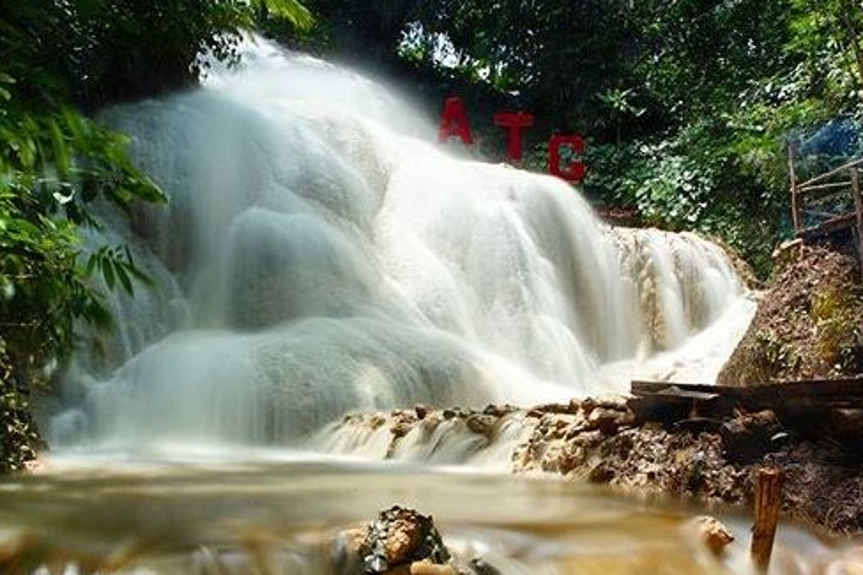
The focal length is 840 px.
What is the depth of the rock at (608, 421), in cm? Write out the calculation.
Opposite edges: (587, 420), (624, 421)
Actual size ~ 31.4 cm
Size in pixels = sqrt((624 - 587)**2 + (421 - 420)**2) = 37 px
Depth = focal length * actual size / size in pixels = 840 * 31.4 / 37 = 712.9 cm
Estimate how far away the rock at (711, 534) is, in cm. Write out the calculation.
Opposite edges: (695, 517), (725, 554)
Actual size ~ 25.9 cm
Size in pixels = sqrt((725 - 695)**2 + (554 - 517)**2) = 48 px
Depth = focal length * actual size / size in pixels = 840 * 25.9 / 48 = 453.2 cm
